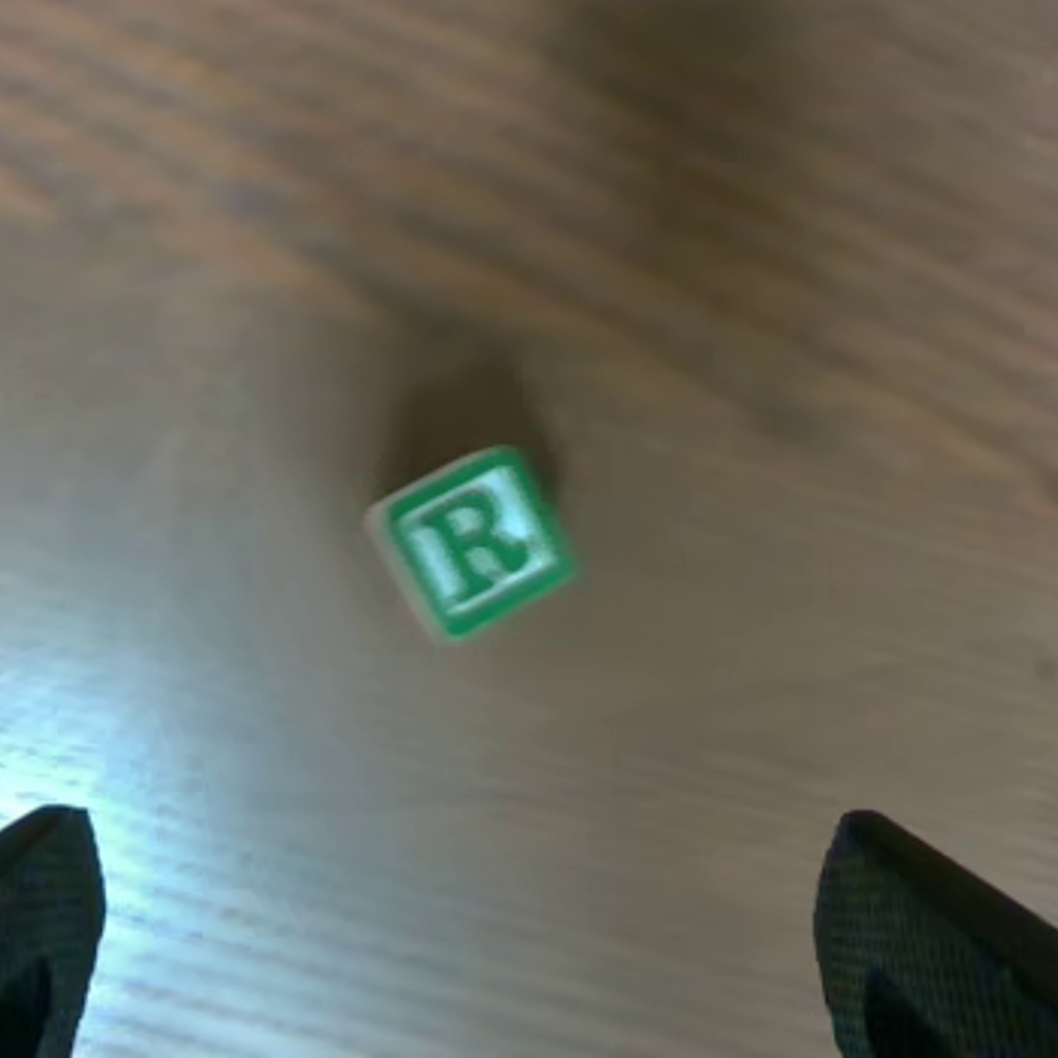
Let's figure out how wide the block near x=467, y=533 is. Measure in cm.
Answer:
Approximately 3 centimetres
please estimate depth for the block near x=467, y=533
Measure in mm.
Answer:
Approximately 191 millimetres
